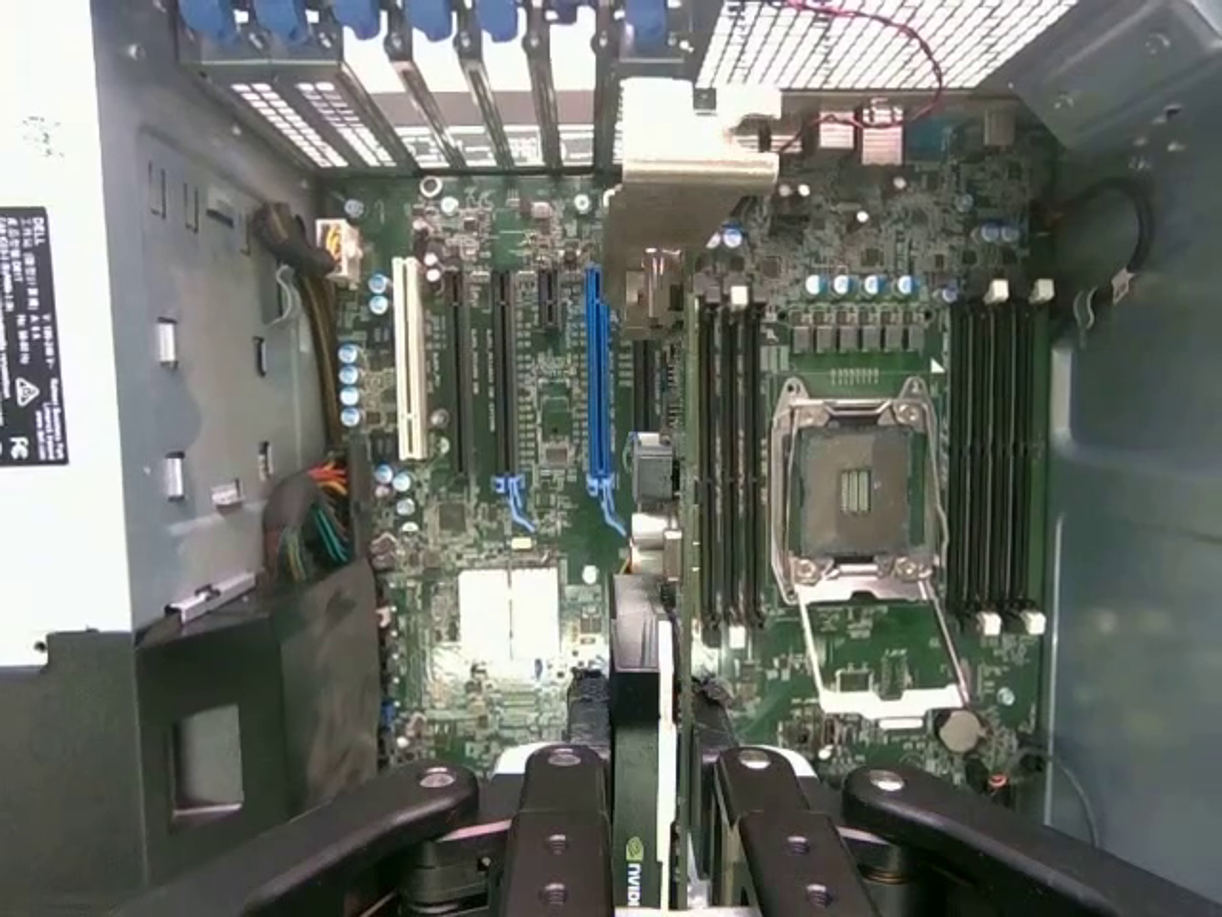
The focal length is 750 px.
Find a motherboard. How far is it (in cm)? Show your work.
Location: (837, 400)
Opposite edges: (352, 441), (1043, 452)
Span in the image = √((1043 - 352)² + (452 - 441)²) = 691 px
Real span ≈ 31.3 cm
Distance = focal length · real span / span in the image = 750 · 31.3 / 691 = 34.0 cm
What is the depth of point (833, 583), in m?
0.339
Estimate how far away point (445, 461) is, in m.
0.336
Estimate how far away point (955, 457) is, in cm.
33.9
